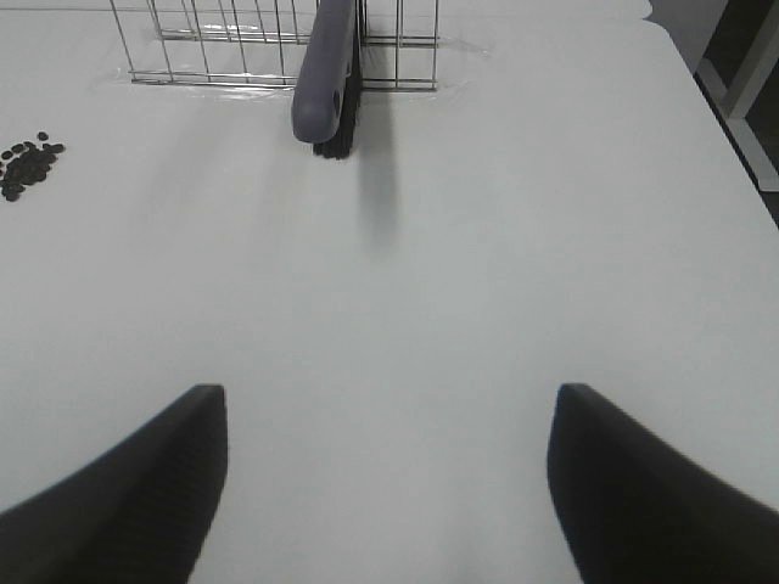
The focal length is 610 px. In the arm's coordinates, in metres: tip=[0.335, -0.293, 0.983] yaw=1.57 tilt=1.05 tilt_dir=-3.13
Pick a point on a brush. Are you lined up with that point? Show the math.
Brush: at (326, 74)
Spot straight below the gripper: below the image
Offset right in the image ≈ -0.036 m
Offset up in the image ≈ 0.284 m
Image right, in the arm's axes = (cos(yaw), sin(yaw)) = (cos(1.57), sin(1.57)) = (0.001, 1.000)
Image up, in the arm's axes = (-sin(yaw), cos(yaw)) = (-1.000, 0.001)
Move = offset right · image right + offset up · image up = -0.036 · (0.001, 1.000) + 0.284 · (-1.000, 0.001) = (-0.284, -0.036) m
Target = tip + move = (0.335, -0.293) + (-0.284, -0.036) = (0.051, -0.329) m
Length of the move = √((-0.284)² + (-0.036)²) = 0.286 m
Lined up (within 0.02 m)? 0.286 ≥ 0.02, so no
